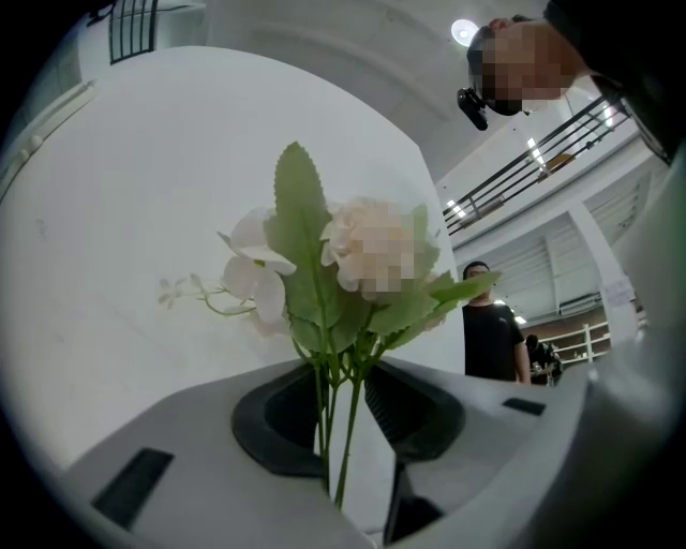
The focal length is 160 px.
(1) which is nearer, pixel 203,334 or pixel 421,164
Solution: pixel 203,334
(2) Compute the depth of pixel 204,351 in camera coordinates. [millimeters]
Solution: 101 millimetres
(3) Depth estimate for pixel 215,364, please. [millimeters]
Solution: 102 millimetres
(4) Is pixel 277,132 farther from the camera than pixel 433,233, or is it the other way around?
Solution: pixel 433,233
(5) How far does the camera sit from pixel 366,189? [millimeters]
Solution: 275 millimetres
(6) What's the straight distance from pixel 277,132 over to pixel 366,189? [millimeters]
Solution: 202 millimetres
